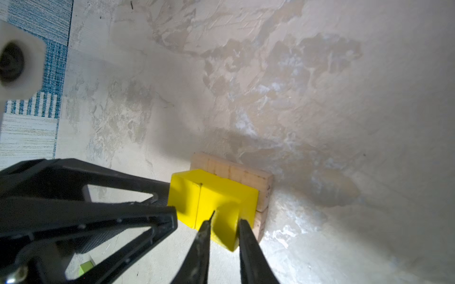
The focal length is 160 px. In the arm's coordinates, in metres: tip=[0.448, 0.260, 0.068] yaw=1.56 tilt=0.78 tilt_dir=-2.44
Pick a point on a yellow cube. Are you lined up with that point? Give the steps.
Yellow cube: at (207, 192)
Spot straight below the gripper: (225, 229)
Offset right in the picture ≈ -0.013 m
Offset up in the picture ≈ 0.019 m
Picture right, in the arm's axes = (cos(yaw), sin(yaw)) = (cos(1.56), sin(1.56)) = (0.011, 1.000)
Picture up, in the arm's axes = (-sin(yaw), cos(yaw)) = (-1.000, 0.011)
Move = offset right × picture right + offset up × picture up = -0.013 × (0.011, 1.000) + 0.019 × (-1.000, 0.011) = (-0.019, -0.013) m
Goal = tip + move = (0.448, 0.260) + (-0.019, -0.013) = (0.429, 0.247) m
Distance to move = √((-0.019)² + (-0.013)²) = 0.023 m
Lined up (within 0.02 m)? 0.023 ≥ 0.02, so no
